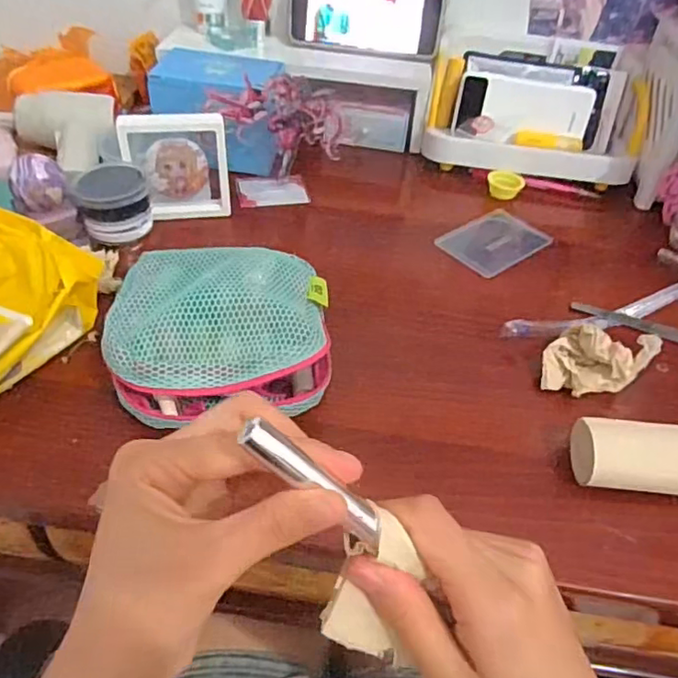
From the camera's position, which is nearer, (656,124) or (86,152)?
(86,152)

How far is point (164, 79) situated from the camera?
22.39 inches

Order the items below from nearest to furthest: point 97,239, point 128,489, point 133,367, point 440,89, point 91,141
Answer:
point 128,489
point 133,367
point 97,239
point 91,141
point 440,89

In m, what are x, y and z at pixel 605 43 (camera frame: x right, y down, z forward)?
(0.297, -0.326, 0.671)

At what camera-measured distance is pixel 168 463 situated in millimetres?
211

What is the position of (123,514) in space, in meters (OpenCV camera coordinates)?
(-0.077, 0.063, 0.206)

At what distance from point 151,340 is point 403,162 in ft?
1.427

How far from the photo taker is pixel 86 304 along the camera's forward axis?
0.434 metres

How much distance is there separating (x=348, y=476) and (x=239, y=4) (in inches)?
25.05

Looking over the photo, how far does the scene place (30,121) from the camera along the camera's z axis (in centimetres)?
57.7

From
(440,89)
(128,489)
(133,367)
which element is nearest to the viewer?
(128,489)

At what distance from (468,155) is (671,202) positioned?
0.210 meters

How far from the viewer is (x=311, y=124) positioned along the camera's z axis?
0.564 metres

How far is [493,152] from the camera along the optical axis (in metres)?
0.637

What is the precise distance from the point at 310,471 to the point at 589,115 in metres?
0.604

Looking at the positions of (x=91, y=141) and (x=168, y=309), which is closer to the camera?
(x=168, y=309)

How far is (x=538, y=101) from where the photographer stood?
0.653 meters

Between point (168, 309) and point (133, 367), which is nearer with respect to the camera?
point (133, 367)

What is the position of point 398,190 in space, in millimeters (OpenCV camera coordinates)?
(74, -183, 744)

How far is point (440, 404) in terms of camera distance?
46.8cm

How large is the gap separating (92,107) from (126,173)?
0.463ft

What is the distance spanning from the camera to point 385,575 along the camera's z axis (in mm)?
210

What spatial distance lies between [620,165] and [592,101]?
77mm
